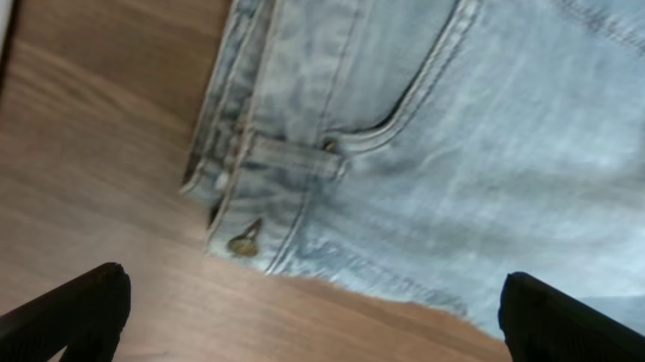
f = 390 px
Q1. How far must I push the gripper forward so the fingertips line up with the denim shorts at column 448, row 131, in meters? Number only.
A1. 0.152

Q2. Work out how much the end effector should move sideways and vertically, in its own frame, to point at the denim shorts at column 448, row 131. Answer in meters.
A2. 0.082 to the right, 0.025 down

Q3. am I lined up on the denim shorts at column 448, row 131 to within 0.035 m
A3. no

